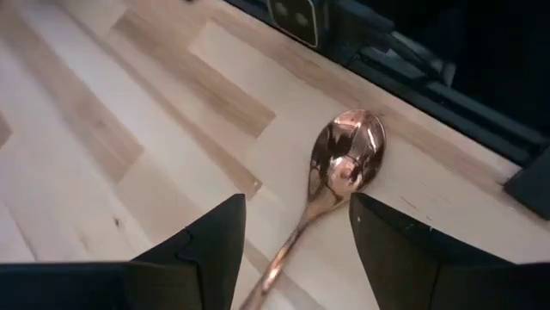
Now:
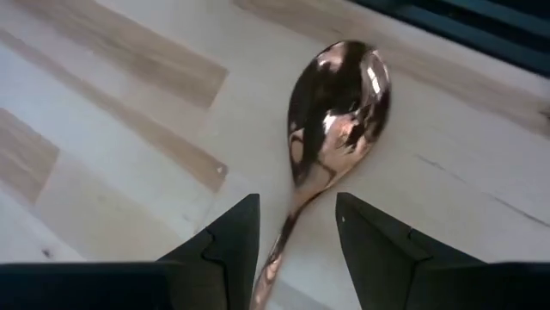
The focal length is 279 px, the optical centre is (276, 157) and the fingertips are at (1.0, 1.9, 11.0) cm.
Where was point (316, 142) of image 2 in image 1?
[328, 172]
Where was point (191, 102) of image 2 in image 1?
[244, 132]
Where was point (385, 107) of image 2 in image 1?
[379, 158]
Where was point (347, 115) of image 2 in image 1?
[351, 159]
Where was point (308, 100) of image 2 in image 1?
[327, 144]
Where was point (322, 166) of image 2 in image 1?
[330, 189]
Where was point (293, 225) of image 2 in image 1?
[302, 232]
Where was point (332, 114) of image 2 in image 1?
[340, 156]
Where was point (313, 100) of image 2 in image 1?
[329, 144]
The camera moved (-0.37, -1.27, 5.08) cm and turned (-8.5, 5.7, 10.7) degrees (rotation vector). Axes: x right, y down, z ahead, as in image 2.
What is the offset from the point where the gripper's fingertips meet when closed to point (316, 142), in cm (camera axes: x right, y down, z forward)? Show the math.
Same point in image 1: (328, 172)
Lens distortion: small
Corrected for the turn = (328, 172) rotated by (8.5, -5.7, -10.7) degrees = (298, 124)
Disparity in x = 298 - 316 = -18 px
Pixels from centre = 298 - 276 = 22 px
Depth = (focal length * move right - pixels from centre * move ahead) / disparity = (279 * (-0.37) - 22 * 5.08) / (-18) = (-103.23 - 111.76) / (-18) = -214.99 / (-18) = 11.9 cm
Right of the camera = (x - centre x) * depth / focal length = (316 - 276) * 11.9 / 279 = 1.7 cm
Down from the camera = (y - centre y) * depth / focal length = (142 - 157) * 11.9 / 279 = -0.6 cm
Offset = (right, down, depth) - fingertips = (1.7, -0.6, 11.9) - (1.0, 1.9, 11.0) = (0.7, -2.5, 0.9) cm
Would the fingertips close on that exact spot? no
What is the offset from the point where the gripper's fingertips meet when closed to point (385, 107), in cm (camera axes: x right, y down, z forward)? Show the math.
Same point in image 1: (379, 158)
Lens distortion: small
Corrected for the turn = (379, 158) rotated by (8.5, -5.7, -10.7) degrees = (345, 101)
Disparity in x = 345 - 385 = -40 px
Pixels from centre = 345 - 276 = 69 px
Depth = (focal length * move right - pixels from centre * move ahead) / disparity = (279 * (-0.37) - 69 * 5.08) / (-40) = (-103.23 - 350.52) / (-40) = -453.75 / (-40) = 11.3 cm
Right of the camera = (x - centre x) * depth / focal length = (385 - 276) * 11.3 / 279 = 4.4 cm
Down from the camera = (y - centre y) * depth / focal length = (107 - 157) * 11.3 / 279 = -2.0 cm
Offset = (right, down, depth) - fingertips = (4.4, -2.0, 11.3) - (1.0, 1.9, 11.0) = (3.4, -3.9, 0.3) cm
Would the fingertips close on that exact spot? no
